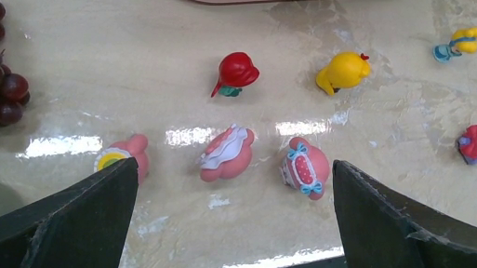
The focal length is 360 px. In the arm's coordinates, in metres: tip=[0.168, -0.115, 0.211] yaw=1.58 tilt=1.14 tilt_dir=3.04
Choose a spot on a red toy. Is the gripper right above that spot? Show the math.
Red toy: at (238, 73)
Going straight down, the gripper lands at: (190, 196)
Error right in the picture ≈ 0.035 m
Error up in the picture ≈ 0.107 m
Picture right, in the arm's axes = (cos(yaw), sin(yaw)) = (cos(1.58), sin(1.58)) = (-0.009, 1.000)
Picture up, in the arm's axes = (-sin(yaw), cos(yaw)) = (-1.000, -0.009)
Move = error right × picture right + error up × picture up = 0.035 × (-0.009, 1.000) + 0.107 × (-1.000, -0.009) = (-0.107, 0.034) m
Target = tip + move = (0.168, -0.115) + (-0.107, 0.034) = (0.061, -0.081) m
Distance to move = √((-0.107)² + 0.034²) = 0.112 m
Lined up (within 0.02 m)? 0.112 ≥ 0.02, so no
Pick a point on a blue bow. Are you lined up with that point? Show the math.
Blue bow: at (301, 149)
Going straight down, the gripper lands at: (190, 196)
Error right in the picture ≈ 0.092 m
Error up in the picture ≈ 0.039 m
Picture right, in the arm's axes = (cos(yaw), sin(yaw)) = (cos(1.58), sin(1.58)) = (-0.009, 1.000)
Picture up, in the arm's axes = (-sin(yaw), cos(yaw)) = (-1.000, -0.009)
Move = error right × picture right + error up × picture up = 0.092 × (-0.009, 1.000) + 0.039 × (-1.000, -0.009) = (-0.040, 0.092) m
Target = tip + move = (0.168, -0.115) + (-0.040, 0.092) = (0.128, -0.023) m
Distance to move = √((-0.040)² + 0.092²) = 0.100 m
Lined up (within 0.02 m)? 0.100 ≥ 0.02, so no
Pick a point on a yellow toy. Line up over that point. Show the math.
Yellow toy: at (345, 71)
Going straight down, the gripper lands at: (190, 196)
Error right in the picture ≈ 0.142 m
Error up in the picture ≈ 0.119 m
Picture right, in the arm's axes = (cos(yaw), sin(yaw)) = (cos(1.58), sin(1.58)) = (-0.009, 1.000)
Picture up, in the arm's axes = (-sin(yaw), cos(yaw)) = (-1.000, -0.009)
Move = error right × picture right + error up × picture up = 0.142 × (-0.009, 1.000) + 0.119 × (-1.000, -0.009) = (-0.120, 0.141) m
Target = tip + move = (0.168, -0.115) + (-0.120, 0.141) = (0.048, 0.026) m
Distance to move = √((-0.120)² + 0.141²) = 0.185 m
Already lined up (within 0.02 m)? 0.185 ≥ 0.02, so no
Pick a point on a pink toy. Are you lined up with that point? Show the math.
Pink toy: at (304, 167)
Going straight down, the gripper lands at: (190, 196)
Error right in the picture ≈ 0.094 m
Error up in the picture ≈ 0.022 m
Picture right, in the arm's axes = (cos(yaw), sin(yaw)) = (cos(1.58), sin(1.58)) = (-0.009, 1.000)
Picture up, in the arm's axes = (-sin(yaw), cos(yaw)) = (-1.000, -0.009)
Move = error right × picture right + error up × picture up = 0.094 × (-0.009, 1.000) + 0.022 × (-1.000, -0.009) = (-0.023, 0.094) m
Target = tip + move = (0.168, -0.115) + (-0.023, 0.094) = (0.145, -0.021) m
Distance to move = √((-0.023)² + 0.094²) = 0.097 m
Lined up (within 0.02 m)? 0.097 ≥ 0.02, so no
